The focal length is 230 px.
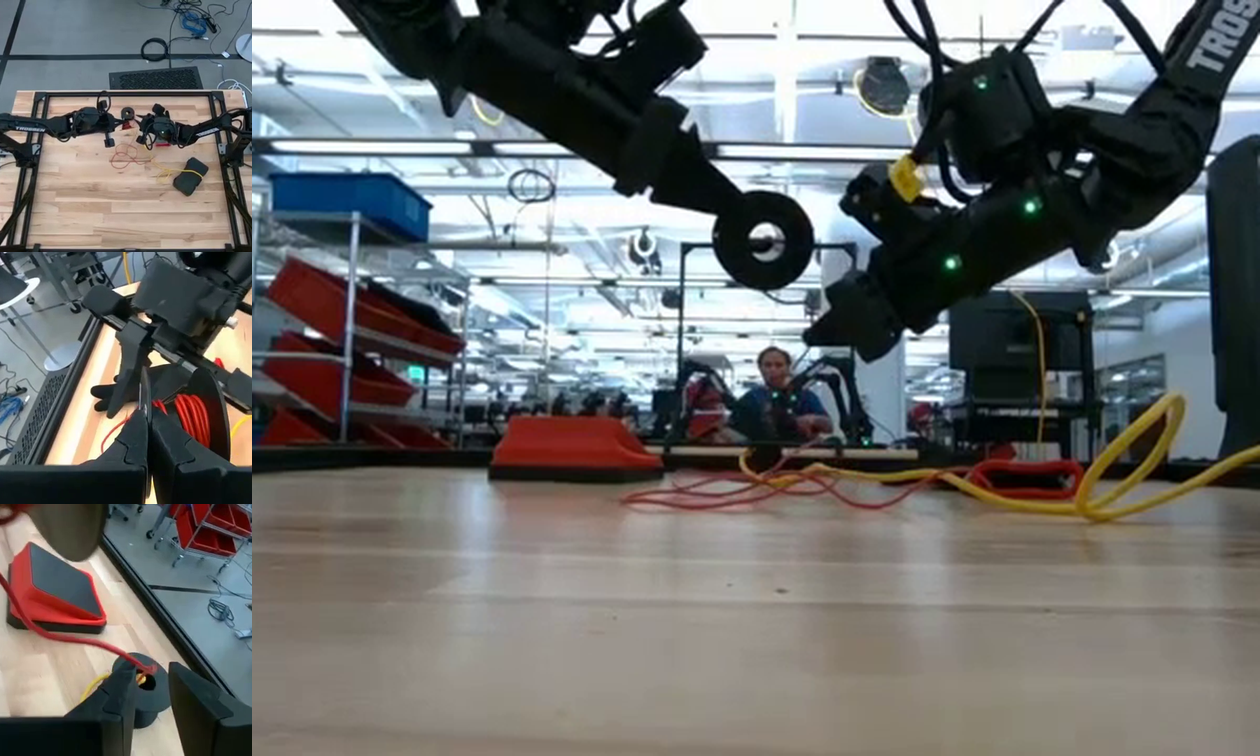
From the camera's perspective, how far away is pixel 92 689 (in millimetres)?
226

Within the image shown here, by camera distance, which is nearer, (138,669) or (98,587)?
(138,669)

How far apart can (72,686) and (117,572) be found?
269mm

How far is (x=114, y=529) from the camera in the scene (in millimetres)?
2901

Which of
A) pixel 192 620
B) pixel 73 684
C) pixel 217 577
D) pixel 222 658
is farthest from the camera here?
pixel 217 577

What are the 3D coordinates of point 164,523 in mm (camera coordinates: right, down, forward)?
(548, -1495, 3179)

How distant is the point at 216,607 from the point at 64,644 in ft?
8.14

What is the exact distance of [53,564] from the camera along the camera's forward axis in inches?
11.14

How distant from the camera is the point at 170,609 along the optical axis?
2033mm

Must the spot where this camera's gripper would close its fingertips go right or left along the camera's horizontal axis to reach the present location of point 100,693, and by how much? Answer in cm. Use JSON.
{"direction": "left", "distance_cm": 2.1}

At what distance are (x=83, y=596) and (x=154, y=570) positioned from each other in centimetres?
232.6

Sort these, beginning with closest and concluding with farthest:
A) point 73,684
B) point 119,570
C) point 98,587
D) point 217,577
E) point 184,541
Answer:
1. point 73,684
2. point 98,587
3. point 119,570
4. point 184,541
5. point 217,577

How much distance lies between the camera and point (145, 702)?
202 millimetres

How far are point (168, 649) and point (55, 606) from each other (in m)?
0.17

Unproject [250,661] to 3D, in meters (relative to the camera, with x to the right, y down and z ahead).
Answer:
(1.090, 0.280, 1.949)

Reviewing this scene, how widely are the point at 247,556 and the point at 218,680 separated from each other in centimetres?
540.1

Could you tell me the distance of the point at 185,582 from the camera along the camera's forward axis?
8.611 ft

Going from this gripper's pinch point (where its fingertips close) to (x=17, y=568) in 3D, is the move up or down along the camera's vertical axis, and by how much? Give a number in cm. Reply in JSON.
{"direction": "up", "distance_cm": 9.1}

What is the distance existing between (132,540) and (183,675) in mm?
3021

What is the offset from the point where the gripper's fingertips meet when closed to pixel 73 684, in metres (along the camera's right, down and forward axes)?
(-0.065, 0.034, 0.116)

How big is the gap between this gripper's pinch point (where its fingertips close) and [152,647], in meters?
0.21

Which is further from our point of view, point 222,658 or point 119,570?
point 222,658

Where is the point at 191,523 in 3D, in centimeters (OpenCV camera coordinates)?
(78.6, -128.1, 269.6)

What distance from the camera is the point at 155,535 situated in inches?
127.78

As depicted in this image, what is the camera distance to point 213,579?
10.335 feet

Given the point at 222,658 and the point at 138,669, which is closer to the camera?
the point at 138,669

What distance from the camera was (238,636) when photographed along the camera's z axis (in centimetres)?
219.8
